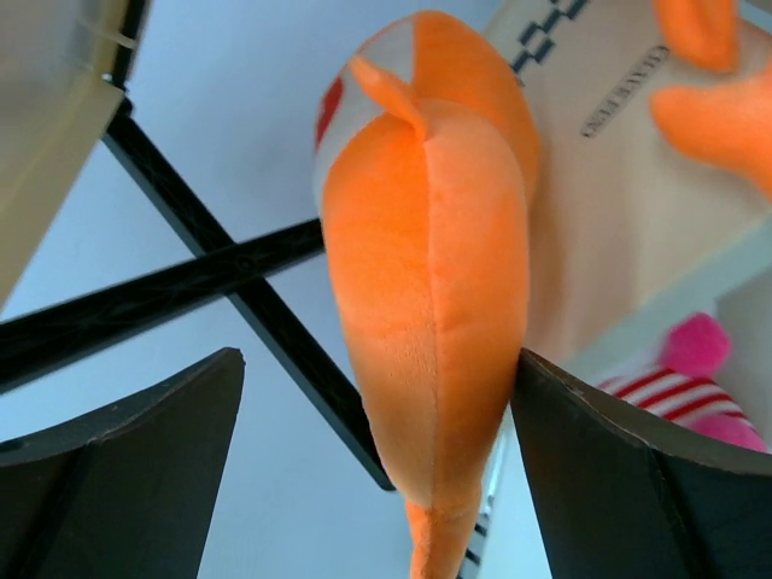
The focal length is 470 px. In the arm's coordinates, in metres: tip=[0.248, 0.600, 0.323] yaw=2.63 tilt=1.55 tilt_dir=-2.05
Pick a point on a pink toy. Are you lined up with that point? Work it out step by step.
Pink toy: at (677, 389)
Where the gripper would land if it went straight down: (533, 410)
Offset right in the picture ≈ -0.005 m, after correcting for the viewing angle (in raw pixels, the point is right of the landing spot)
Offset up in the picture ≈ 0.050 m
Picture right, in the arm's axes = (cos(yaw), sin(yaw)) = (cos(2.63), sin(2.63)) = (-0.872, 0.490)
Picture up, in the arm's axes = (-sin(yaw), cos(yaw)) = (-0.490, -0.872)
Move = offset right · picture right + offset up · picture up = -0.005 · (-0.872, 0.490) + 0.050 · (-0.490, -0.872) = (-0.020, -0.046) m
New position = tip + move = (0.248, 0.600) + (-0.020, -0.046) = (0.228, 0.554) m
Distance to move = √((-0.020)² + (-0.046)²) = 0.050 m
Lined up (within 0.02 m)? 0.050 ≥ 0.02, so no
